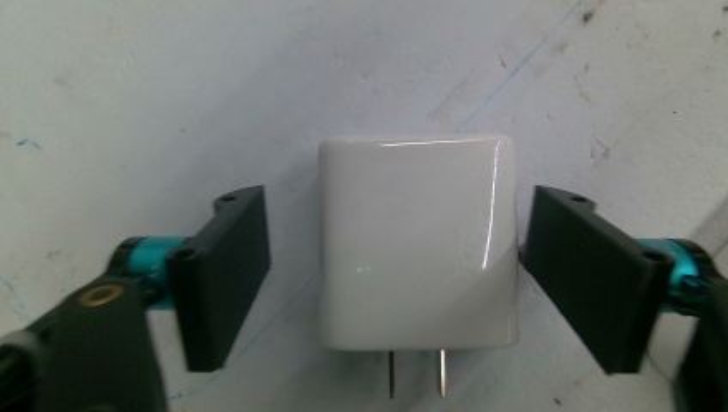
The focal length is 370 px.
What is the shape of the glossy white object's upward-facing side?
Square with rounded corners

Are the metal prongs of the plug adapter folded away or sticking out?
Sticking out

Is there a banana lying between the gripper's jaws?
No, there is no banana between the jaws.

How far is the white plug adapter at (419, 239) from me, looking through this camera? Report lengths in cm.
8.8

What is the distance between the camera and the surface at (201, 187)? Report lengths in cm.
11.0

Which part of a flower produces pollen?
The anther

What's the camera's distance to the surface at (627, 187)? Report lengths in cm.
11.0

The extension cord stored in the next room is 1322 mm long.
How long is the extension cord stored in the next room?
1322 mm

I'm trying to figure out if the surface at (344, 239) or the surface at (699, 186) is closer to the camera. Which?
surface at (344, 239)

